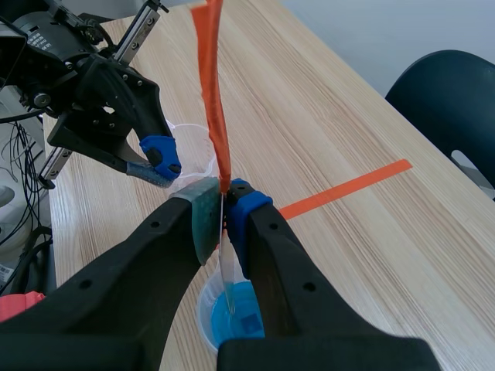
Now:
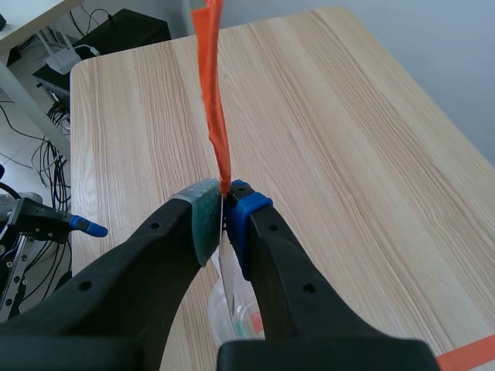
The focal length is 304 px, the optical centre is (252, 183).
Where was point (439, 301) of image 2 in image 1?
[324, 164]
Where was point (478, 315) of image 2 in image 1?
[350, 169]
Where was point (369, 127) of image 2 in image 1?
[279, 66]
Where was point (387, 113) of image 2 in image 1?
[294, 56]
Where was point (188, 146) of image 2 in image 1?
hidden
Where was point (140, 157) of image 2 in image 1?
hidden
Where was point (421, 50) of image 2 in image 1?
[336, 26]
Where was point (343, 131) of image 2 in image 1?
[260, 69]
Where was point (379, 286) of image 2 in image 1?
[281, 159]
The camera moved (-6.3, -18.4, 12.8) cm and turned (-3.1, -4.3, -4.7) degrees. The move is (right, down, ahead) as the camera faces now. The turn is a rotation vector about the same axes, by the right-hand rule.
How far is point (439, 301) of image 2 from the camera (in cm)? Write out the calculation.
In image 1: (324, 164)
Lens distortion: small
Without the rotation = (324, 164) rotated by (3.1, 4.3, 4.7) degrees = (351, 154)
Parallax in y = 154 - 301 = -147 px
Pixels from centre = 154 - 183 = -29 px
Depth = (focal length * move down - pixels from centre * move ahead) / parallax = (304 * (-18.4) - (-29) * 12.8) / (-147) = (-5593.6 - (-371.2)) / (-147) = -5222.4 / (-147) = 35.5 cm
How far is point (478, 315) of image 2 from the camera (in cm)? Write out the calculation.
In image 1: (350, 169)
Lens distortion: small
Without the rotation = (350, 169) rotated by (3.1, 4.3, 4.7) degrees = (378, 161)
Parallax in y = 161 - 315 = -154 px
Pixels from centre = 161 - 183 = -22 px
Depth = (focal length * move down - pixels from centre * move ahead) / parallax = (304 * (-18.4) - (-22) * 12.8) / (-154) = (-5593.6 - (-281.6)) / (-154) = -5312 / (-154) = 34.5 cm
